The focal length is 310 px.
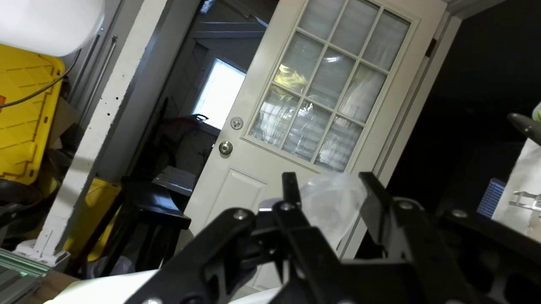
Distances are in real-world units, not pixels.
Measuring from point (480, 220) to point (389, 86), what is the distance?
1.671 m

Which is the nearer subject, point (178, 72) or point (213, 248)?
point (213, 248)

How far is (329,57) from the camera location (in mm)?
1605

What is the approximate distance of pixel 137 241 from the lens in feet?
5.192

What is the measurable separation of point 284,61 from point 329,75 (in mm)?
247

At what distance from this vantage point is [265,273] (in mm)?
1531

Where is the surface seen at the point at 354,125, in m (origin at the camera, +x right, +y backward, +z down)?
(0.426, -1.614, -0.150)

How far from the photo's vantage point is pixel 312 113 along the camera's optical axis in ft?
5.166

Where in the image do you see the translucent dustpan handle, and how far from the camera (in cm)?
(333, 202), 18.2 cm

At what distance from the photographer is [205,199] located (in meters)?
1.484

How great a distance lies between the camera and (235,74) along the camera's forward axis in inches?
128.10

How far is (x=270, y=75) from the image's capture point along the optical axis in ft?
5.023

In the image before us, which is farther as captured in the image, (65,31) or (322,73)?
(322,73)

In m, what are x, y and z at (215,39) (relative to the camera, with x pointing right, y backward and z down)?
(-0.593, -3.199, -1.183)

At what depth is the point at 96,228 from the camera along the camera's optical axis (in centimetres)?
168.3

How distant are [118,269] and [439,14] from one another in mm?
2111

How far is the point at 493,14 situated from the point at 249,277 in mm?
1955

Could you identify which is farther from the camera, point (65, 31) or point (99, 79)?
point (99, 79)
